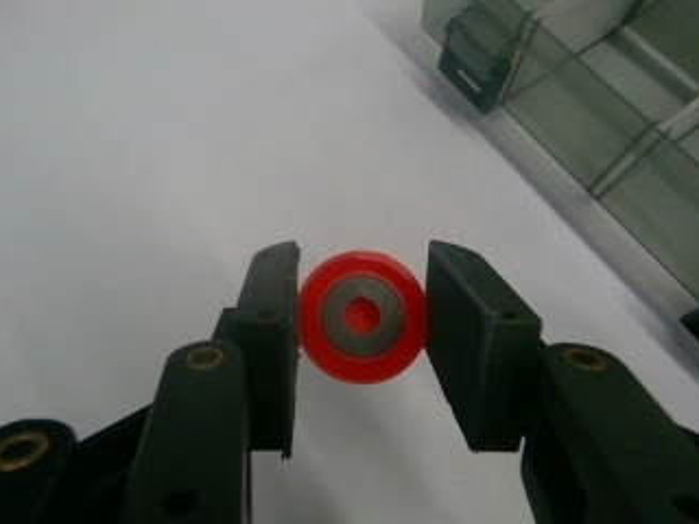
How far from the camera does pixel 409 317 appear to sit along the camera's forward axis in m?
0.092

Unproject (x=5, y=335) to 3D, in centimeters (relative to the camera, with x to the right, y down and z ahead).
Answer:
(-11.9, 2.5, 15.5)

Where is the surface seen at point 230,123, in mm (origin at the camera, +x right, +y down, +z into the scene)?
(-47, -54, 182)

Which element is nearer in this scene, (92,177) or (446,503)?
(446,503)

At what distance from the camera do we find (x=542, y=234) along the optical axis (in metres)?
0.166

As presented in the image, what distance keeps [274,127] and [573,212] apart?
112 mm

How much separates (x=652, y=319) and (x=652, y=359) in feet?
0.041

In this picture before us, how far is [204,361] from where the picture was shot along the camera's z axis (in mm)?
70

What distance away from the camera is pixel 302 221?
0.552 ft

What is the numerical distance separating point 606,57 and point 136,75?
0.186 m

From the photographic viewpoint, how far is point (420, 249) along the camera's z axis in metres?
0.164

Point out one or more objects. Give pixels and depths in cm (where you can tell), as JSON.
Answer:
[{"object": "small red wheel", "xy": [361, 317], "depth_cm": 9.3}, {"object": "white table", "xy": [75, 164], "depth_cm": 17.7}, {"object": "clear grey plastic compartment box", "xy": [641, 143]}]

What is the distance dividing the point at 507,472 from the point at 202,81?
0.178m

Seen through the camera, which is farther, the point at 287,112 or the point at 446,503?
the point at 287,112

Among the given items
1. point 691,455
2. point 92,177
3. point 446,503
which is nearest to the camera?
point 691,455

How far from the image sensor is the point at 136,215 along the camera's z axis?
0.170m

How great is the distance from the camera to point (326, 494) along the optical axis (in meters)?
0.140

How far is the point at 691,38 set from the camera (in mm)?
173
